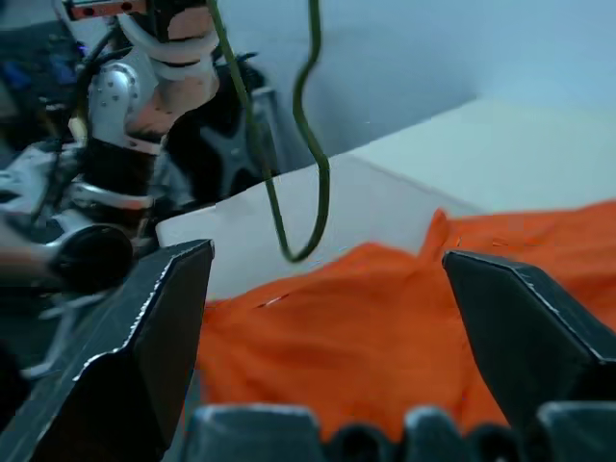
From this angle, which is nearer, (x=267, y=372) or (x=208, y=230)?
(x=267, y=372)

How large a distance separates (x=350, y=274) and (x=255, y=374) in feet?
0.412

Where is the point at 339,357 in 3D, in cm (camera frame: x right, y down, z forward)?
(2.7, 9.6, 28.8)

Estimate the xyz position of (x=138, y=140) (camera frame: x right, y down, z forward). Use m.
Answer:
(-0.129, -0.071, 0.297)

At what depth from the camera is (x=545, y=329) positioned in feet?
0.212

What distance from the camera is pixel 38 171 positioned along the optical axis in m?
0.316

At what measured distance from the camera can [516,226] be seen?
15.24 inches

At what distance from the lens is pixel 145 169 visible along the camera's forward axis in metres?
0.312

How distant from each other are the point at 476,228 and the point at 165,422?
39.5 cm

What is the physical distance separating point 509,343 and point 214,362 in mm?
289

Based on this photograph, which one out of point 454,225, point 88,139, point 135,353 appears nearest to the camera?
point 135,353

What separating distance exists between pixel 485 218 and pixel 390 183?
0.616 ft

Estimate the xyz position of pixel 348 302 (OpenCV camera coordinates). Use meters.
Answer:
(0.041, 0.064, 0.337)

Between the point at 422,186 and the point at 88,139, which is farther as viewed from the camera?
the point at 422,186

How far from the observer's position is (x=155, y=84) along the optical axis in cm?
27.5

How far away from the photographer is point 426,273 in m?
0.334

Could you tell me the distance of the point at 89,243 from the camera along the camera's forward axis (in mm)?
304

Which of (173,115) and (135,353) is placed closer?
(135,353)

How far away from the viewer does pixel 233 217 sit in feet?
1.864

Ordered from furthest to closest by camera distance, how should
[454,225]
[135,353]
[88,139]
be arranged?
[454,225], [88,139], [135,353]

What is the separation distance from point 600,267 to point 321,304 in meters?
0.225

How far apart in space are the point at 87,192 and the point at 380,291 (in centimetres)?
25.9

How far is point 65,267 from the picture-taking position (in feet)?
0.994
